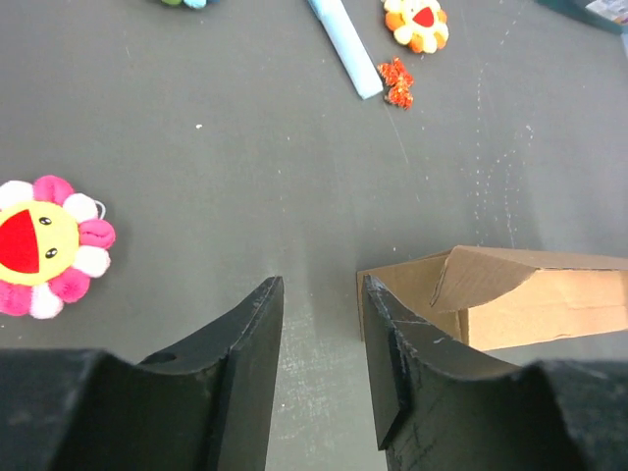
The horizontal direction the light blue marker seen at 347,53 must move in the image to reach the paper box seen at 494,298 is right.
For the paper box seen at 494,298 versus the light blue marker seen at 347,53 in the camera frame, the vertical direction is down.
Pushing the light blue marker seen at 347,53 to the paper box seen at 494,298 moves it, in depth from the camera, closer
